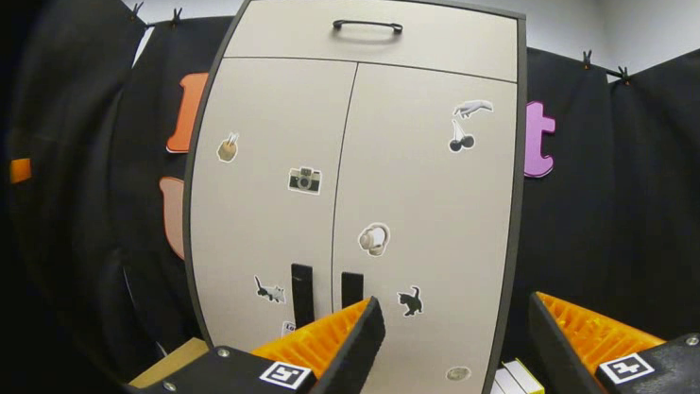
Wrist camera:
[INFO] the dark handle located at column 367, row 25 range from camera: 16.2 inches
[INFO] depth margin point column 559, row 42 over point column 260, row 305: 34.6 inches
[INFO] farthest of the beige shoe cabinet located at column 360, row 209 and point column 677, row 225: point column 677, row 225
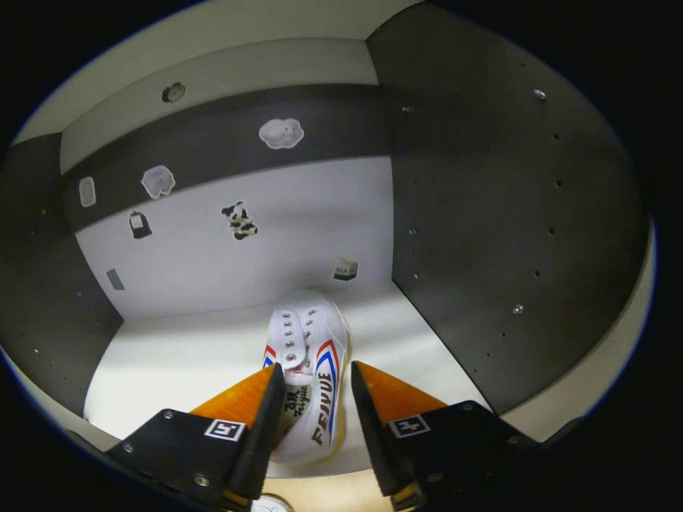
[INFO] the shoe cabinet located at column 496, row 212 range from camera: 5.3 inches
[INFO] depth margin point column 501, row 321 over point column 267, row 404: 2.1 inches
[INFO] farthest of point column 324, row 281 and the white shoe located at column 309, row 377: point column 324, row 281
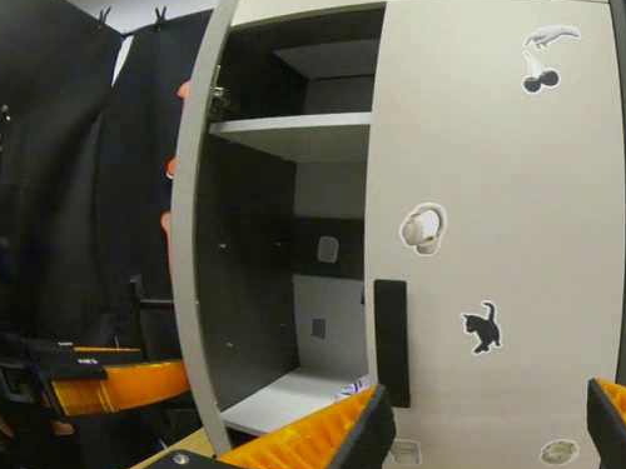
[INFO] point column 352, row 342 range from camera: 31.2 inches
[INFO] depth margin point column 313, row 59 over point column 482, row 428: 12.0 inches
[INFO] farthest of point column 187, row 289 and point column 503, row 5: point column 187, row 289
